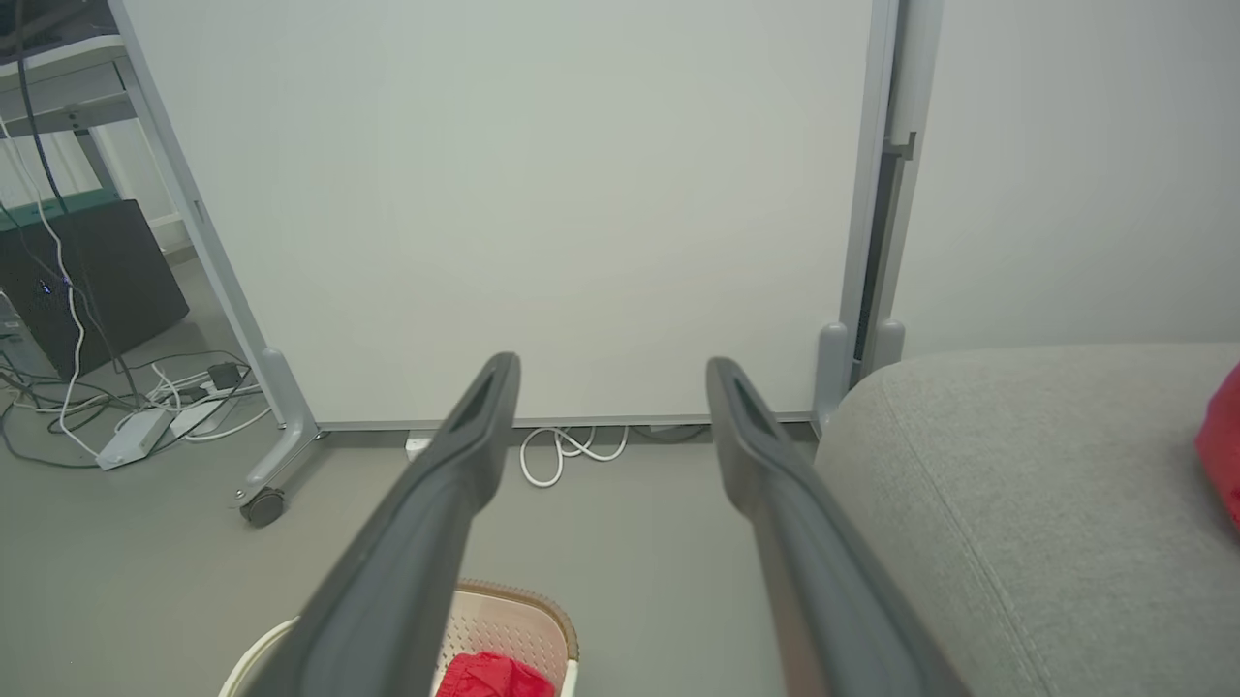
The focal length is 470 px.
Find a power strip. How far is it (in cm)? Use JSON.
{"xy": [136, 426], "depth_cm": 107.2}
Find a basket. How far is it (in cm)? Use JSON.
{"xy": [505, 619], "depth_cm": 47.7}
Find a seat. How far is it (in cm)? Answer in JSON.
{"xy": [1027, 466], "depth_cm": 28.1}
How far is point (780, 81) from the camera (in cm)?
56.9
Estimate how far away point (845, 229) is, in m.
0.643
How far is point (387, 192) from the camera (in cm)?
68.3
